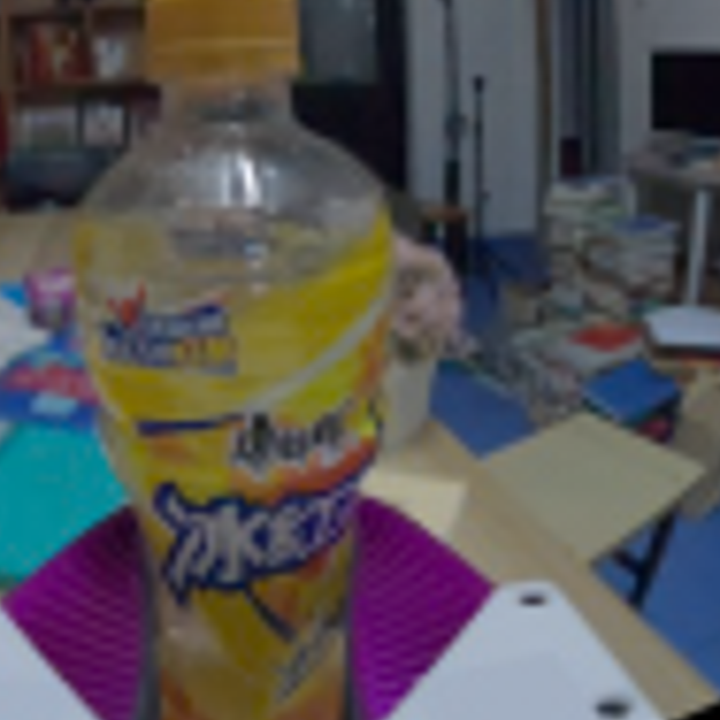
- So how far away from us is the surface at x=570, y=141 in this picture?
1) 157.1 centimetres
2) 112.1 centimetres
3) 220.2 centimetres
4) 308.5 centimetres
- 4
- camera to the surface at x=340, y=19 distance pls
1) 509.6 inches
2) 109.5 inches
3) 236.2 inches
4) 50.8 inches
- 2
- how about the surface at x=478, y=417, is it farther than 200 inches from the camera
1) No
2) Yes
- 1
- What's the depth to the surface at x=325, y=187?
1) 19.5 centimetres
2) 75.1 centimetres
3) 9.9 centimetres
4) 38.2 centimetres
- 3
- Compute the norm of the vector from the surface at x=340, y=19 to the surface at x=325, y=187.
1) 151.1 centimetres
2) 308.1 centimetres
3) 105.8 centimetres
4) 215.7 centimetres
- 2
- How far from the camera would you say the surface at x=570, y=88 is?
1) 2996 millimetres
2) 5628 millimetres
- 1
